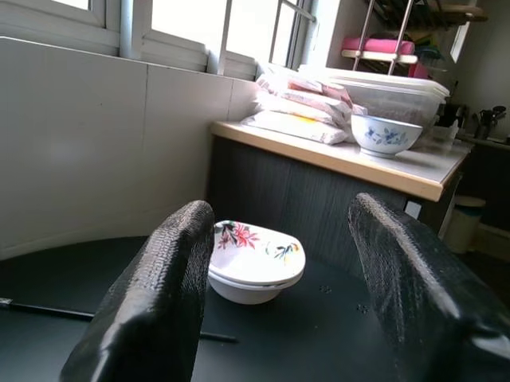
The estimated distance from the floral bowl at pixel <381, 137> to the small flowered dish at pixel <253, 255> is 28.0 cm.
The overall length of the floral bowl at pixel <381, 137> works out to 9.8 cm.
